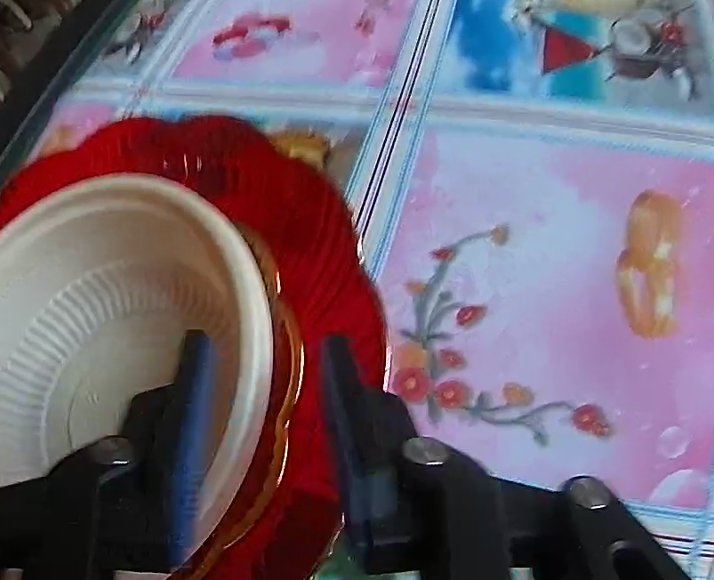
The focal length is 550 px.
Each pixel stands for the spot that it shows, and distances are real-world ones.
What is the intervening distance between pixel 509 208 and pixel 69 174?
17.2cm

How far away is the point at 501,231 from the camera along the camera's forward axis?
0.618ft

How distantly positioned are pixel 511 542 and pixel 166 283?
5.57 inches

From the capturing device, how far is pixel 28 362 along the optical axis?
17.9 centimetres

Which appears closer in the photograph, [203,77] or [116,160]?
[116,160]

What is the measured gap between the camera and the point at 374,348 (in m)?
0.134

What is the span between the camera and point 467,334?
0.176 meters

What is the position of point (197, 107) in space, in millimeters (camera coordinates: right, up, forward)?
(-79, 91, 255)

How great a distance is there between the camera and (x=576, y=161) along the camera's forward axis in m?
0.191

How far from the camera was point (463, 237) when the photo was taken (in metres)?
0.191

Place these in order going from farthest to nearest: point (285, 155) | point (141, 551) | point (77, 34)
point (77, 34) > point (285, 155) > point (141, 551)

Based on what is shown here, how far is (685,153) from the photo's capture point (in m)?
0.179

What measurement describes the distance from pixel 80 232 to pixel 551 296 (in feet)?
0.540

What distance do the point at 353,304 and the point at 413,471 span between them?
0.066 metres

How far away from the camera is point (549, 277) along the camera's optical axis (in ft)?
0.580

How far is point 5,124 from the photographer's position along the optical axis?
0.302 m

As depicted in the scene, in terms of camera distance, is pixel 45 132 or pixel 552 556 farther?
pixel 45 132

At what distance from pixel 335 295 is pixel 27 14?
263.5 centimetres

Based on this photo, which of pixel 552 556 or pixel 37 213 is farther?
pixel 37 213

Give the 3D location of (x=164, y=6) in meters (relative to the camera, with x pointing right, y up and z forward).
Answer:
(-0.120, 0.183, 0.305)

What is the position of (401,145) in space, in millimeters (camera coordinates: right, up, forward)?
(19, 57, 215)

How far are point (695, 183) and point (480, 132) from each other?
89 mm

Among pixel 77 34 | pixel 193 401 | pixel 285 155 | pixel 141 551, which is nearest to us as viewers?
pixel 141 551
